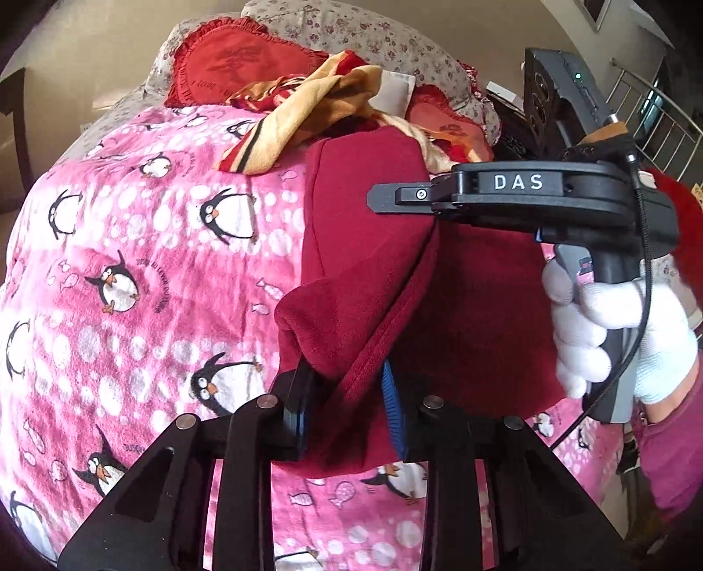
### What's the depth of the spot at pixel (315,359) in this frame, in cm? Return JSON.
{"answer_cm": 10.2}

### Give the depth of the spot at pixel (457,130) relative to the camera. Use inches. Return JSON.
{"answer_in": 30.4}

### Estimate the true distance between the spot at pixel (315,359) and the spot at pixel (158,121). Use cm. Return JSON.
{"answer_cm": 53.1}

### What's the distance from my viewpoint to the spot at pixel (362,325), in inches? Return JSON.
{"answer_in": 4.5}

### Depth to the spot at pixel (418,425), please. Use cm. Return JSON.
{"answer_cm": 7.0}

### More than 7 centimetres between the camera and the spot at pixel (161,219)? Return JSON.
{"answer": true}

